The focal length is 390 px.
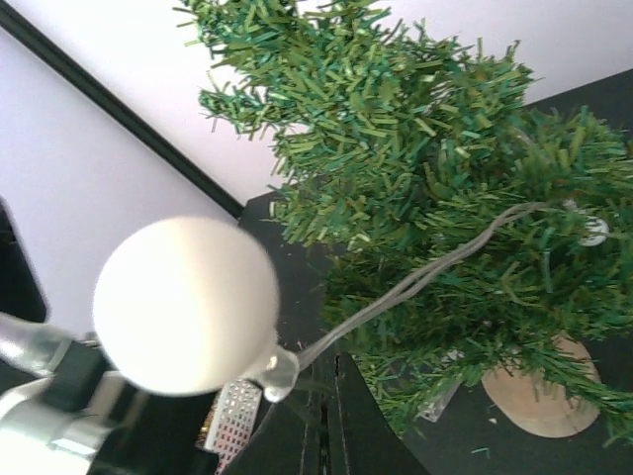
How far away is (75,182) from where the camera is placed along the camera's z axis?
74.9cm

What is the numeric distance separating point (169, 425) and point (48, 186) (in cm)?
73.4

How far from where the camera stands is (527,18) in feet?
1.68

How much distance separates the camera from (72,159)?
2.466 feet

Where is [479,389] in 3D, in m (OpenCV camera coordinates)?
(0.182, 0.164, 0.419)

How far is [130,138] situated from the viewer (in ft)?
2.80

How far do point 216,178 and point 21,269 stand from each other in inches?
32.85

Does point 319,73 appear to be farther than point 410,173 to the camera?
No

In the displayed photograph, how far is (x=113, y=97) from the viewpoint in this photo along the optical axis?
0.81 metres

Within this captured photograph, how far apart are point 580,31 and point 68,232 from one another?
0.89 meters

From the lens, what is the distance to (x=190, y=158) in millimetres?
927

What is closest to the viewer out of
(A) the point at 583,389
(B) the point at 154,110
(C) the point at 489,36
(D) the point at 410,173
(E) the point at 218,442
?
(D) the point at 410,173

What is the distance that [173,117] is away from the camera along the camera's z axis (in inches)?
32.43

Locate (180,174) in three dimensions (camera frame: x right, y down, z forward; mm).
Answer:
(-320, -156, 938)

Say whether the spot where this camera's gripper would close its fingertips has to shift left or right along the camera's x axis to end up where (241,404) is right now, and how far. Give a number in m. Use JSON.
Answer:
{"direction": "left", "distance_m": 0.102}

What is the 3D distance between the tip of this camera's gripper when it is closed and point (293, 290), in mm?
612

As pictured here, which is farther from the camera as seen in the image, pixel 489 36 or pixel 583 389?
pixel 489 36

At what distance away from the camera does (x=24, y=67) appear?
712 mm

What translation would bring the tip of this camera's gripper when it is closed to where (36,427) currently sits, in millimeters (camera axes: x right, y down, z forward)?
(-76, 17, 6)

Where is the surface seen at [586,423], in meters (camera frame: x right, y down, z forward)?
(0.245, 0.165, 0.343)

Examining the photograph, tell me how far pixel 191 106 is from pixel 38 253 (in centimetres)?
39.7

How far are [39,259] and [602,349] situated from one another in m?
0.83

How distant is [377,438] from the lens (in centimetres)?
5.6

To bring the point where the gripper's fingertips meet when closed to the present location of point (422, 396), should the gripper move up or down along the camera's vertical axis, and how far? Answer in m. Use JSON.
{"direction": "down", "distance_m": 0.079}

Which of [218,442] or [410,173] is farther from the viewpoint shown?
[218,442]

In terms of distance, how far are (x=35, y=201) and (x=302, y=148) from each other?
2.325 feet

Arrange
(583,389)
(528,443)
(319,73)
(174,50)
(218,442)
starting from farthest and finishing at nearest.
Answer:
(174,50) > (218,442) > (528,443) > (583,389) > (319,73)
